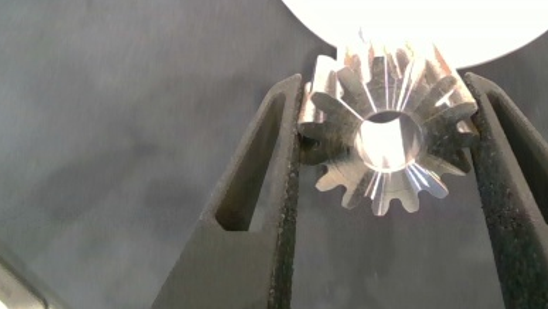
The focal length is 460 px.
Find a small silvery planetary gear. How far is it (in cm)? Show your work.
Pixel: (378, 146)
Opposite edges: (299, 126), (474, 132)
Size in the image = √((474 − 299)² + (132 − 126)²) = 175 px
Real size ≈ 4.0 cm
Distance from the camera = focal length × real size / size in the image = 460 × 4.0 / 175 = 10.5 cm
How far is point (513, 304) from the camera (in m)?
0.09
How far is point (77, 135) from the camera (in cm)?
21.6
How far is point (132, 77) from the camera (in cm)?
20.4
